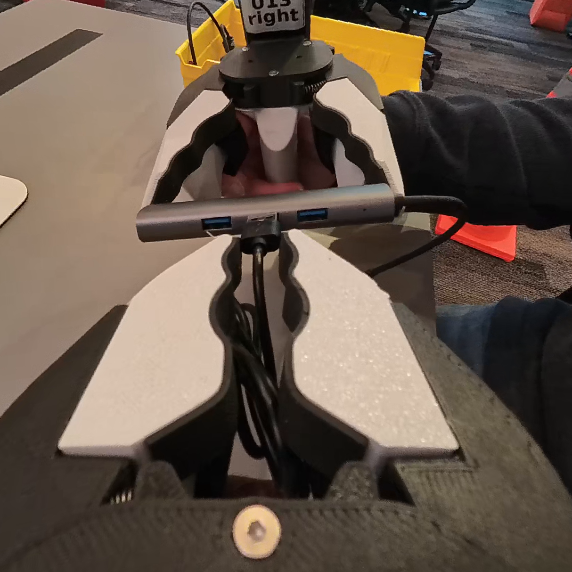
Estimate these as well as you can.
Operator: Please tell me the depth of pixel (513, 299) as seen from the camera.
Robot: About 43.2 centimeters.
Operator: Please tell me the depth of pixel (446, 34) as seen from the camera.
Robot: About 308.9 centimeters.
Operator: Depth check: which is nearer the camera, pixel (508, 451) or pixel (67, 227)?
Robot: Pixel (508, 451).
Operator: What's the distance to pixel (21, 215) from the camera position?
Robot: About 34.9 centimeters.
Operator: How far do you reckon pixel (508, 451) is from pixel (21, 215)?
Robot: About 42.0 centimeters.
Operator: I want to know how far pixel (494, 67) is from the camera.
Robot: About 278.2 centimeters.
